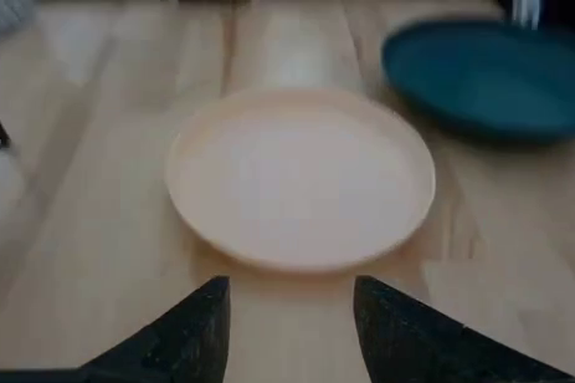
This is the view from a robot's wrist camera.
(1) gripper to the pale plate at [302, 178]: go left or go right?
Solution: Right
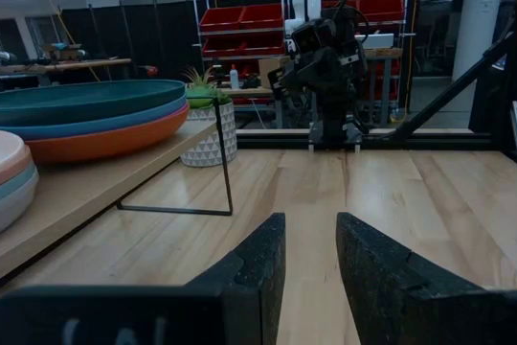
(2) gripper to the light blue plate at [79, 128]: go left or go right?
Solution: Left
